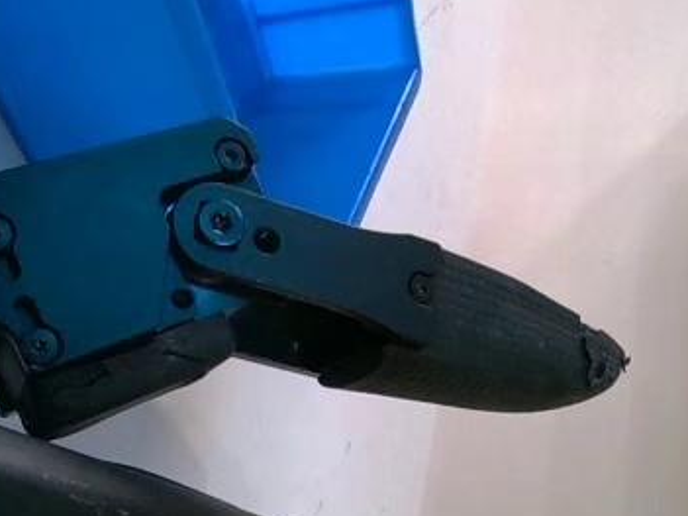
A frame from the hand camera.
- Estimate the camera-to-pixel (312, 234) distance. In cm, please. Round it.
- 9 centimeters from the camera.
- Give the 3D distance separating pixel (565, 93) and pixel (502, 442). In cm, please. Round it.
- 30 centimeters or so.
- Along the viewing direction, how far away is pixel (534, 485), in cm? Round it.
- It's 48 centimeters away.
